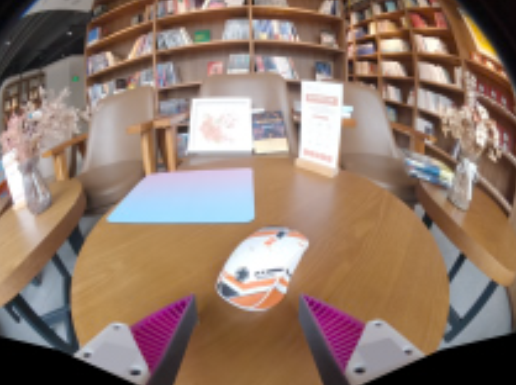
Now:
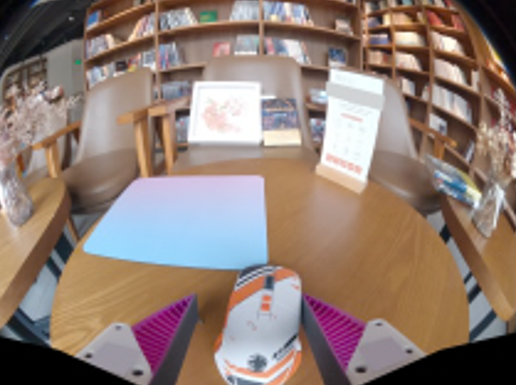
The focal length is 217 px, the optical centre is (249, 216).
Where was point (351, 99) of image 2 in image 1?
[319, 103]
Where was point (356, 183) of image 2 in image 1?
[329, 170]
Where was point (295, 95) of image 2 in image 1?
[281, 107]
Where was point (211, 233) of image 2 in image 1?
[212, 203]
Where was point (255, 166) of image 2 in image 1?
[245, 163]
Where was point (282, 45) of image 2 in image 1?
[272, 62]
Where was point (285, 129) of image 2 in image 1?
[273, 138]
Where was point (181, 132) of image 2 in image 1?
[179, 148]
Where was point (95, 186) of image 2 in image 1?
[105, 188]
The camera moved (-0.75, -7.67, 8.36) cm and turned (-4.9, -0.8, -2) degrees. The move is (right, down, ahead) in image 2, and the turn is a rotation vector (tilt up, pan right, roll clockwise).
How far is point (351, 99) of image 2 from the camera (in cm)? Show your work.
Same point in image 1: (319, 103)
Lens distortion: too large to triangulate
Depth by eye ≈ 30.1 cm
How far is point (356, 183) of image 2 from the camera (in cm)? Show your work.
Same point in image 1: (329, 170)
Lens distortion: too large to triangulate
Depth by eye ≈ 36.3 cm
